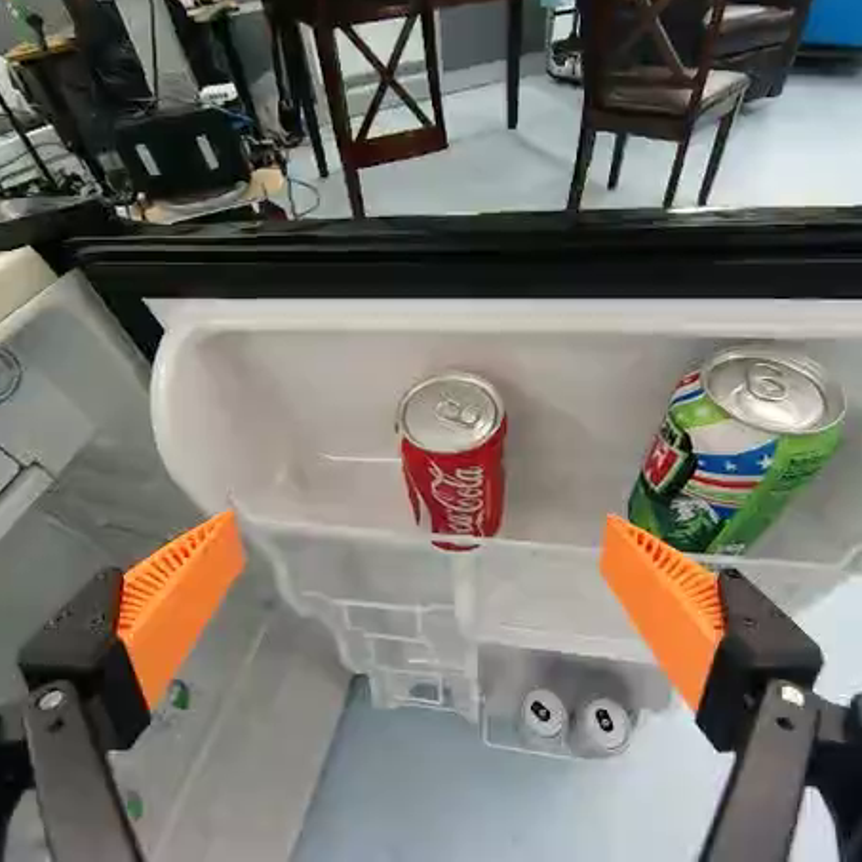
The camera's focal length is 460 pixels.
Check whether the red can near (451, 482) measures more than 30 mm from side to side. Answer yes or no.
Yes

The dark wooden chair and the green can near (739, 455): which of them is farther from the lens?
That would be the dark wooden chair.

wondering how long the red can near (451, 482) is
It comes to about 92 mm.

